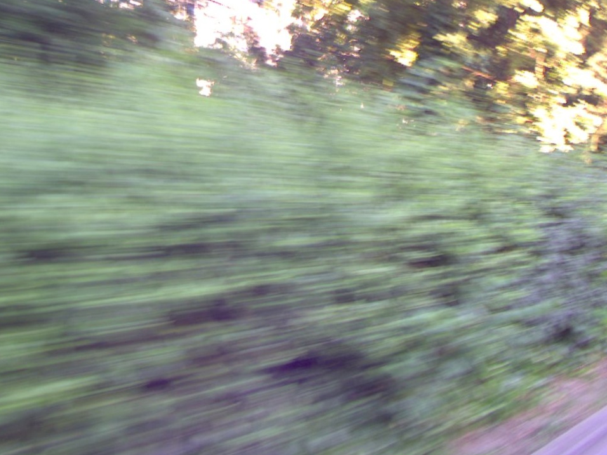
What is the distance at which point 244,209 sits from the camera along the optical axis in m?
2.58

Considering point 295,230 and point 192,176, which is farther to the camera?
point 295,230

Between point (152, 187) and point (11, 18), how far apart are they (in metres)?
2.40

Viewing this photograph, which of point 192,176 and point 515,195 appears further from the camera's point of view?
point 515,195

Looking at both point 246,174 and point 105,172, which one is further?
point 246,174

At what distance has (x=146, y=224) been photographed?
7.24 feet

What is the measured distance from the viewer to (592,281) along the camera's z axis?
18.5ft

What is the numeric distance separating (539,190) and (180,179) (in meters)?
3.16

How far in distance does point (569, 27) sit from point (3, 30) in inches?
388

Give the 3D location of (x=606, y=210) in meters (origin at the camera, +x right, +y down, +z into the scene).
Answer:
(2.33, -0.14, 5.28)

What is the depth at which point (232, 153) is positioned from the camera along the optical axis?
110 inches

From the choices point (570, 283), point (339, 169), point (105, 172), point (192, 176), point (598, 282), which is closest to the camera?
point (105, 172)

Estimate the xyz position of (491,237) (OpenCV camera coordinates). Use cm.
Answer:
(115, 5, 412)

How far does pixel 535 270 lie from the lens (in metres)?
4.59

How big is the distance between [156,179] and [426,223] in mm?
1717

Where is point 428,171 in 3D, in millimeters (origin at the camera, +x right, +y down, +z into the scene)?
(682, -309, 3613)

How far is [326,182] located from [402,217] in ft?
1.37

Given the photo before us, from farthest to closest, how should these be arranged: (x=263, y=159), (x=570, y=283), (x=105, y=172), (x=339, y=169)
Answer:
(x=570, y=283) → (x=339, y=169) → (x=263, y=159) → (x=105, y=172)

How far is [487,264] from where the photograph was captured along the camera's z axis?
4.12 m

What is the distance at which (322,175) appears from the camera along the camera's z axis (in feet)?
10.2

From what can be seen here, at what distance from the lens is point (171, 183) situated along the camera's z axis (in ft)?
7.97

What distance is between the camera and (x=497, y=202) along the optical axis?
4.14 metres

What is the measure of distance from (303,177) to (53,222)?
1297mm
